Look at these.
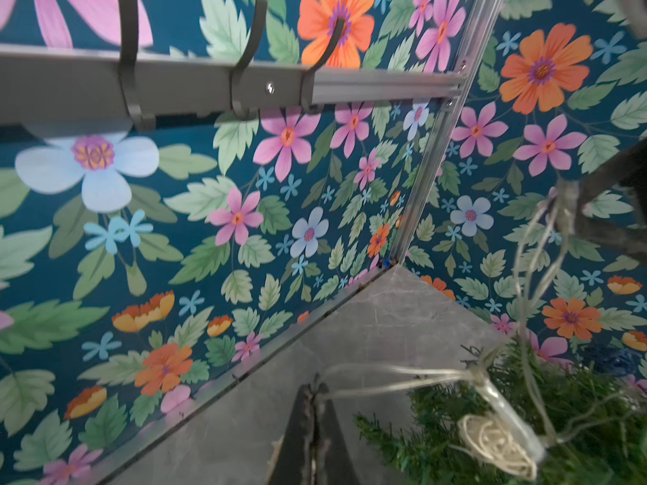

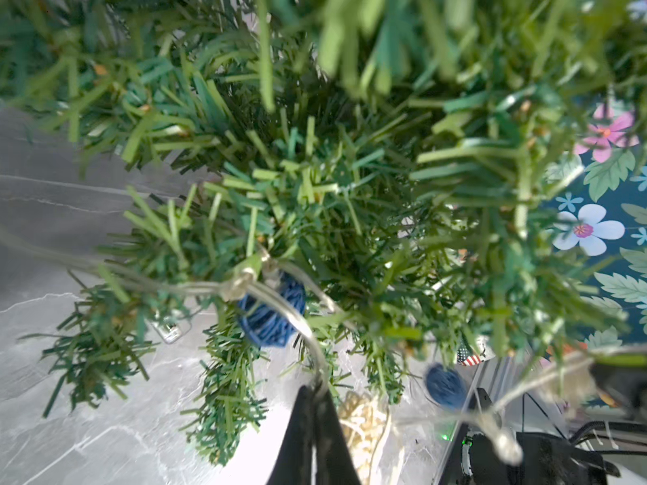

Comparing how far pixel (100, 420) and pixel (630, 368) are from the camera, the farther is pixel (100, 420).
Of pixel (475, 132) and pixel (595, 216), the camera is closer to pixel (475, 132).
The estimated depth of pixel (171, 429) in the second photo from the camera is 22.6 centimeters.
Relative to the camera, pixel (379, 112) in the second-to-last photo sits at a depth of 43.8 centimeters.
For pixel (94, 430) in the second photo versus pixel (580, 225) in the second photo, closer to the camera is pixel (94, 430) in the second photo.
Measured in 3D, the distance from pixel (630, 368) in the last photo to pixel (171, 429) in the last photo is 29.2 centimeters.
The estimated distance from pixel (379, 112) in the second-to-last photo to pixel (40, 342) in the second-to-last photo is 48.8 centimeters.
